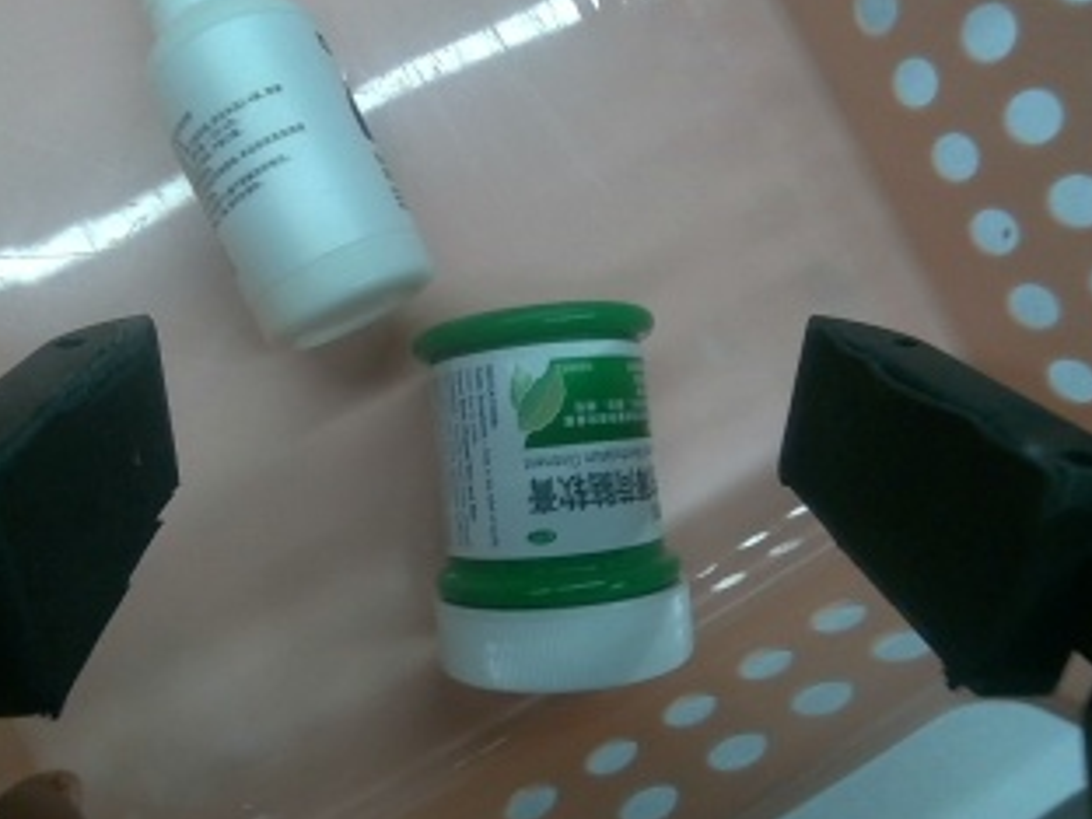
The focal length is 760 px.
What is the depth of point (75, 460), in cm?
7.6
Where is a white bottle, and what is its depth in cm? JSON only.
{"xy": [285, 159], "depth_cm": 11.5}
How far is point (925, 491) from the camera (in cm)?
7.5
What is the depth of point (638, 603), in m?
0.109
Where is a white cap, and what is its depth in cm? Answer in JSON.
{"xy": [568, 645], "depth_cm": 10.7}
